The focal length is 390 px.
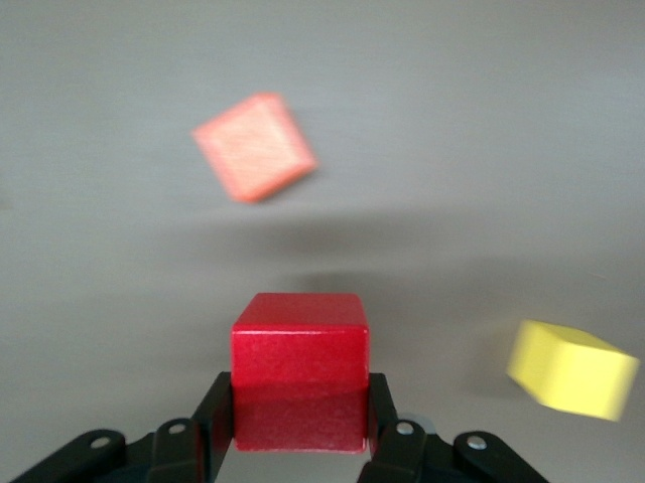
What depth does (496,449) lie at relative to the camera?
4.07 inches

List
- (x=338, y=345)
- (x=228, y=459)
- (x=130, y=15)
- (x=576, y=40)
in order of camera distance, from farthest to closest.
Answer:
(x=228, y=459) > (x=576, y=40) > (x=130, y=15) > (x=338, y=345)

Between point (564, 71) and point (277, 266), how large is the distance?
9.98 inches

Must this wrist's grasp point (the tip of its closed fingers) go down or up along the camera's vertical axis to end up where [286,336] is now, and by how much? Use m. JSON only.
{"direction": "up", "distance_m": 0.029}

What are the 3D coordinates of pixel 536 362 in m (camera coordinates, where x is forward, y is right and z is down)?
(0.310, 0.169, 0.094)

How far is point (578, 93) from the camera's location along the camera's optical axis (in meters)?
0.285

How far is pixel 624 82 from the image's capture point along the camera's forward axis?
0.285m

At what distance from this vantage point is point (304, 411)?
0.471 ft

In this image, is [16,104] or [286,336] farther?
[16,104]

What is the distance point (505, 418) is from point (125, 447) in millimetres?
322

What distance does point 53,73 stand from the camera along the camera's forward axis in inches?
10.17

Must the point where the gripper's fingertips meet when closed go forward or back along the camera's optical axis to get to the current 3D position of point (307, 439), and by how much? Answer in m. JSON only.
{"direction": "back", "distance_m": 0.020}

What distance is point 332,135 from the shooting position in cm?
27.8

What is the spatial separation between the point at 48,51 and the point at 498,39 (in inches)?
12.04

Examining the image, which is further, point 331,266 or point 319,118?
point 331,266

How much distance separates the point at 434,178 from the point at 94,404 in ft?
1.040

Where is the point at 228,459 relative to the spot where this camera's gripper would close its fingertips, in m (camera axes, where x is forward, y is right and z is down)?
(0.158, -0.071, 0.116)

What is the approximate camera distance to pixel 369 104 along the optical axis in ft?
0.905

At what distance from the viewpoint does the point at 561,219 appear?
30.2 cm

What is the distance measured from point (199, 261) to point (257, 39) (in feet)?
0.528

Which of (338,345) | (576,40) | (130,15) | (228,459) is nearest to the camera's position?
(338,345)

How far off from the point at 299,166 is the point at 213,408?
0.158 m

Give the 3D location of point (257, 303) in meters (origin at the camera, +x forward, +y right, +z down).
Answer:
(0.171, -0.030, 0.025)

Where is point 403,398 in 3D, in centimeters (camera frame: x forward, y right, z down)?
(32.3, 6.5, 12.7)

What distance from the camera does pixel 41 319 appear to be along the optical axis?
0.951 feet

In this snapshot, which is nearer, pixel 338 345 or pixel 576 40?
pixel 338 345

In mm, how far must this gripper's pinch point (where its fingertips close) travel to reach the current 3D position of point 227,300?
149
